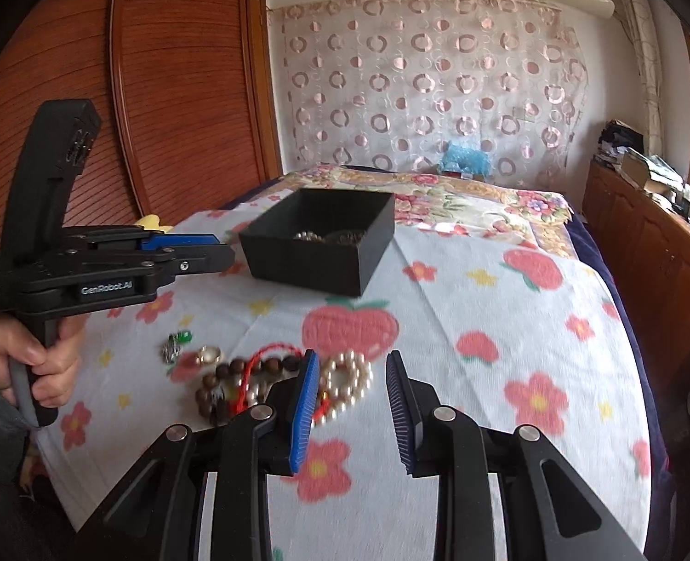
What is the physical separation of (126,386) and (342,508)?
213 mm

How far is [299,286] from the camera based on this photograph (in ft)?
0.92

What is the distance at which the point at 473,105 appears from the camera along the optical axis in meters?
1.54

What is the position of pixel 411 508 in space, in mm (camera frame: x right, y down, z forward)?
(36, 124, 115)

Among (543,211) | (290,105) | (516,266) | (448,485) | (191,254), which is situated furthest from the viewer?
(290,105)

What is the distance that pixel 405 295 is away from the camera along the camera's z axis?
0.844 feet

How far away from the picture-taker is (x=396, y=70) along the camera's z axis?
1.56 meters

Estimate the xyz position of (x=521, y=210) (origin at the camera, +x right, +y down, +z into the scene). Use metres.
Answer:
(0.763, -0.309, 1.033)

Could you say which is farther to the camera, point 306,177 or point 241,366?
point 306,177

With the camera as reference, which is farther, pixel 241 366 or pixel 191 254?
pixel 241 366

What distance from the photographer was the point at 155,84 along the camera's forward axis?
65.2 cm

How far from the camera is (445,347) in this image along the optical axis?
20.4 cm

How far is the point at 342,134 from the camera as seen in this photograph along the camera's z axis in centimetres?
200.5

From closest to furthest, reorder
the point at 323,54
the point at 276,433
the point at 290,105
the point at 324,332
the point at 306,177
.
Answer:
1. the point at 276,433
2. the point at 324,332
3. the point at 306,177
4. the point at 323,54
5. the point at 290,105

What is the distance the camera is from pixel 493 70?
4.293ft

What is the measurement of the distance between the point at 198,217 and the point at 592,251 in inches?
48.43

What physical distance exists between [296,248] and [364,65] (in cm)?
205.8

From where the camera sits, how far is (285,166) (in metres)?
2.34

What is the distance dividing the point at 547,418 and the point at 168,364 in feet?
1.00

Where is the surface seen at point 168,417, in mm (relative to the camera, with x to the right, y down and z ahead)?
(-136, 103, 166)

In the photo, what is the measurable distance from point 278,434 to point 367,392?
12.1 cm

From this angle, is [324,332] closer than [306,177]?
Yes

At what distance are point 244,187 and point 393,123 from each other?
3.997ft
